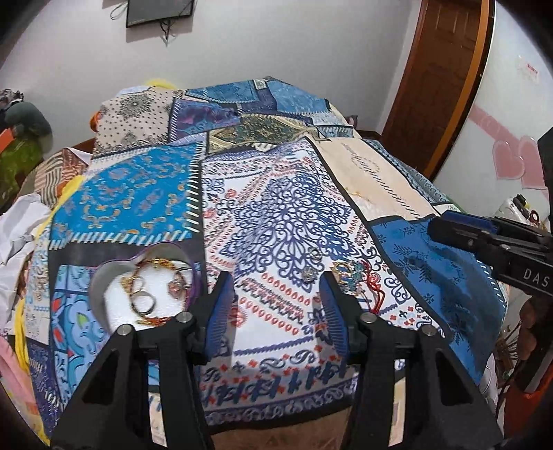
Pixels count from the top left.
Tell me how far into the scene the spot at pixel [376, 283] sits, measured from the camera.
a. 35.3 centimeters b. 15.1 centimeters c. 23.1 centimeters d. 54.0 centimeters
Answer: b.
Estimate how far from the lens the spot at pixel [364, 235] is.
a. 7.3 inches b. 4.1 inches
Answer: a.
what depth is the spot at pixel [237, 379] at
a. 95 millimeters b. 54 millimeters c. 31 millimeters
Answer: a.
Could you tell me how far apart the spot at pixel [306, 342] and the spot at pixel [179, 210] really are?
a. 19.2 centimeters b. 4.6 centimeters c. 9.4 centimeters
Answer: a.
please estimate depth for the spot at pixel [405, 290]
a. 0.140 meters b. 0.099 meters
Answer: a.
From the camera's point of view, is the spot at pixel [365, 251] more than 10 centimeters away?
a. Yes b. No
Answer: a.
